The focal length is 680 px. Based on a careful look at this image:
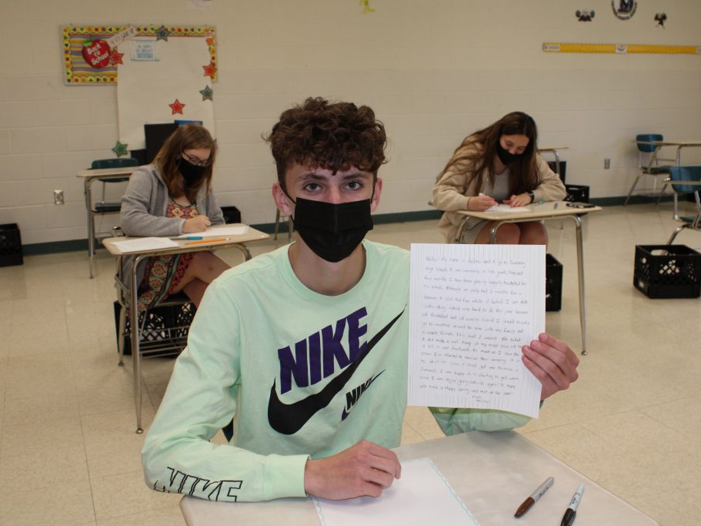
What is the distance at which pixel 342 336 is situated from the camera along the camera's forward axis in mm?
1230

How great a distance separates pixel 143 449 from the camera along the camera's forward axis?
1.06 meters

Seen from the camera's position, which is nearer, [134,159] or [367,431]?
[367,431]

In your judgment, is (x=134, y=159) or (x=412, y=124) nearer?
(x=134, y=159)

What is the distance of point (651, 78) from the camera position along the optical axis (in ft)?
27.5

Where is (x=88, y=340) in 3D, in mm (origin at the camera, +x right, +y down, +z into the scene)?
(-1507, 448, 3960)

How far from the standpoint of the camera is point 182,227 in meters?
3.20

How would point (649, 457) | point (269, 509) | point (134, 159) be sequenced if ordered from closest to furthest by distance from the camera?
point (269, 509), point (649, 457), point (134, 159)

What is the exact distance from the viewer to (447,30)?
7.24 meters

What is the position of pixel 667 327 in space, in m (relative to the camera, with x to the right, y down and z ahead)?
(1.86, 0.38, 3.99)

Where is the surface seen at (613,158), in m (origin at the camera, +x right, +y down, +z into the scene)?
(3.22, -1.28, 8.33)

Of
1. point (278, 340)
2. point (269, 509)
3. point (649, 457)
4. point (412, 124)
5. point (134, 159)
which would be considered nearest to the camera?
point (269, 509)

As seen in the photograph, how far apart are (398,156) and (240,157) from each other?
170 centimetres

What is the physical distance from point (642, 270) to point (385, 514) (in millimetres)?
4233

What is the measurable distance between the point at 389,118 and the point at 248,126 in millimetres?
1526

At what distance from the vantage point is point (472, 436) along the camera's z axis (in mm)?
1146

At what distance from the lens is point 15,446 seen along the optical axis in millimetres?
2753

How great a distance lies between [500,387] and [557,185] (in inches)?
124

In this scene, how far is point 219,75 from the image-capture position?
645 cm

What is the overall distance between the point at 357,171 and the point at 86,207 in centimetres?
509

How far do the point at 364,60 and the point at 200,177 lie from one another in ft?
13.2

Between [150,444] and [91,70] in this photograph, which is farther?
[91,70]

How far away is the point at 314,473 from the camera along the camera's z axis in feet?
3.18
